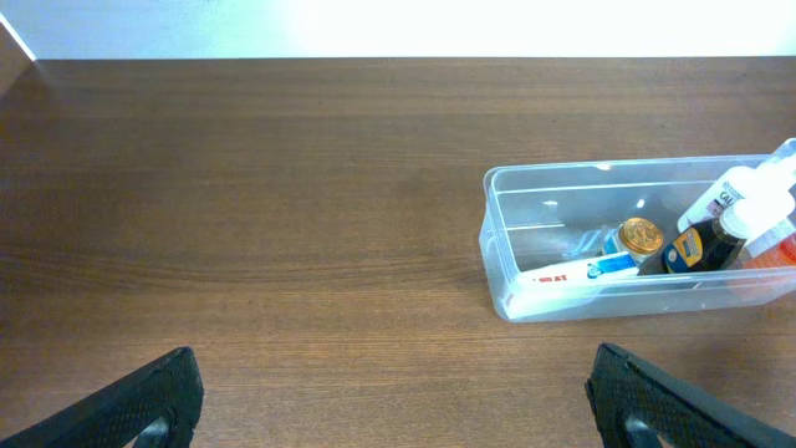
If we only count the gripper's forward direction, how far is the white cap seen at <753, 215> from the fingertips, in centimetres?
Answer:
approximately 24.7 cm
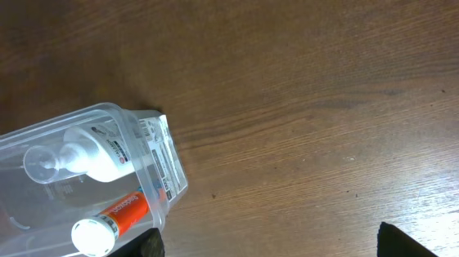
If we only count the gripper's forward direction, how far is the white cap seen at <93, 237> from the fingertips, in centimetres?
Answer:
approximately 8.3 cm
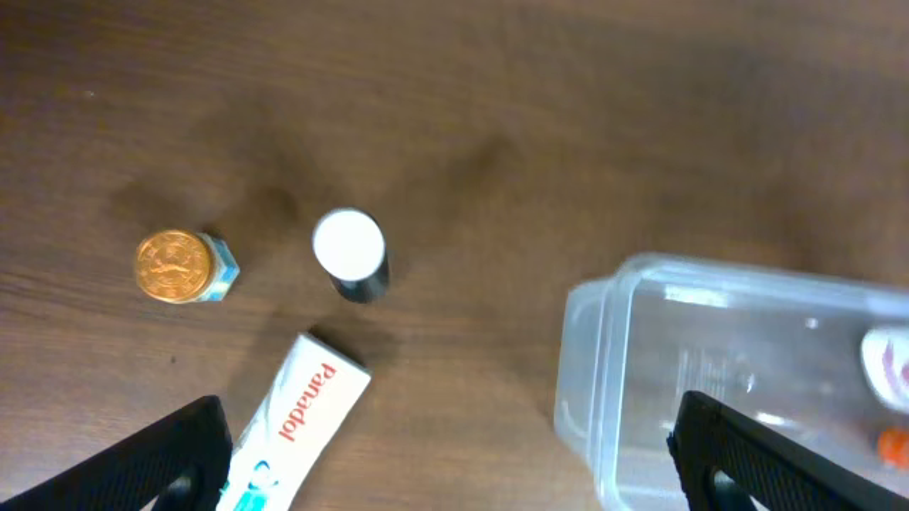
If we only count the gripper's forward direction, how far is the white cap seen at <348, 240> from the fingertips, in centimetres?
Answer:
approximately 11.5 cm
